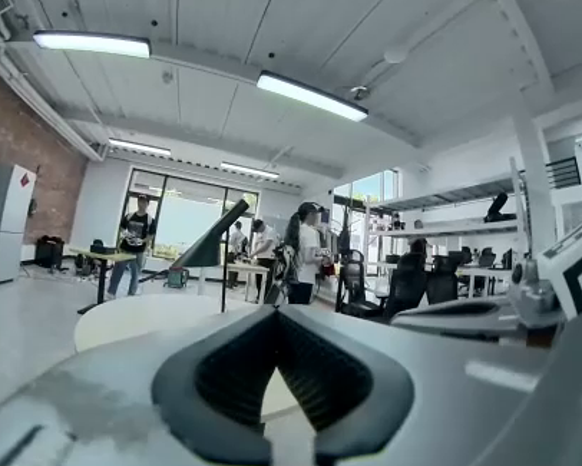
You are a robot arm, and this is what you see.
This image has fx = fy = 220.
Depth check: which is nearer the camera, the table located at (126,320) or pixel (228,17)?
The table located at (126,320)
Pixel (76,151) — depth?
2.83 meters
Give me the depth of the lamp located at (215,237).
0.62 meters
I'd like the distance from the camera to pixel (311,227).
1.98 meters
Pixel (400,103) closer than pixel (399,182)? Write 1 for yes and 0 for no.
1
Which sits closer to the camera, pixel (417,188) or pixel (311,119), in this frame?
Pixel (311,119)
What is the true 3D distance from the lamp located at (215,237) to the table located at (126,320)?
0.54 meters
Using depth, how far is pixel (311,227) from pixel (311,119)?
1.46 meters
